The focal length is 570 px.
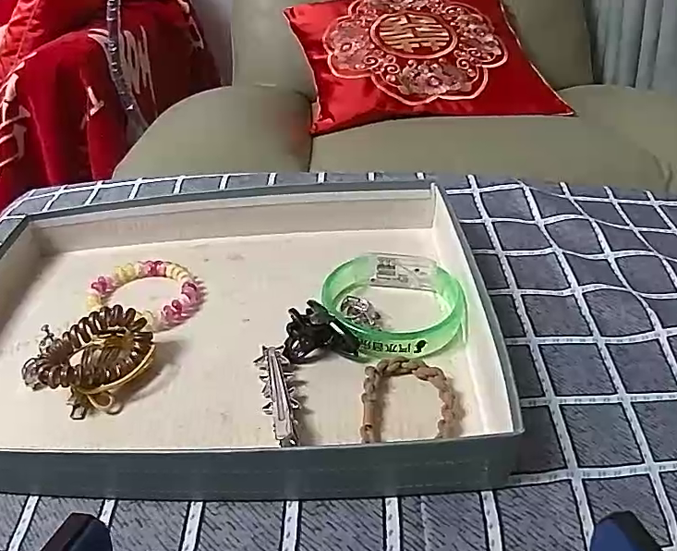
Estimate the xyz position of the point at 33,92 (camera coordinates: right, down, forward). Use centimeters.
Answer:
(-46.7, -29.8, 76.3)

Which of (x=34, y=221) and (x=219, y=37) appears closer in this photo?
(x=34, y=221)

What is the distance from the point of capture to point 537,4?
1.084 meters

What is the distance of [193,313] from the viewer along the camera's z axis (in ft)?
1.008

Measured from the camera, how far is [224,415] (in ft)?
0.805

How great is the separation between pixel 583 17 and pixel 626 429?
1202 millimetres

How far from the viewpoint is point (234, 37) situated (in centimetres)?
114.0

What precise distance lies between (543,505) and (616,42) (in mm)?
1230

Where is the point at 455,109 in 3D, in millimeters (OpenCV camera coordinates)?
(175, -255, 829)

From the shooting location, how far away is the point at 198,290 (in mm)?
326

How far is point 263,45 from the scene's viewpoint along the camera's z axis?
108.7 cm

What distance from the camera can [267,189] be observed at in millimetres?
364

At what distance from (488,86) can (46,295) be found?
0.735 meters

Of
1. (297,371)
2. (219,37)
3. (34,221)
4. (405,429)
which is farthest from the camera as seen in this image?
(219,37)

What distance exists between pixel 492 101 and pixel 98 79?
0.614 m

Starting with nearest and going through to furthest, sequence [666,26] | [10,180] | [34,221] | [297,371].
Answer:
[297,371]
[34,221]
[10,180]
[666,26]

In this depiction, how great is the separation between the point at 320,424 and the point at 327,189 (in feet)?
0.566

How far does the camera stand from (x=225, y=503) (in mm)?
211

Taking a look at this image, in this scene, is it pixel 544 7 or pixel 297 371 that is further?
pixel 544 7

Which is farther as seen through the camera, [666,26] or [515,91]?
[666,26]

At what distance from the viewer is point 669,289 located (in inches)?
12.58

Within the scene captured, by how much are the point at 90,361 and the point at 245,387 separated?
0.260ft

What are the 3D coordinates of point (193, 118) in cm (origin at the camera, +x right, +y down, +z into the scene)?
(-20.5, -22.8, 77.6)
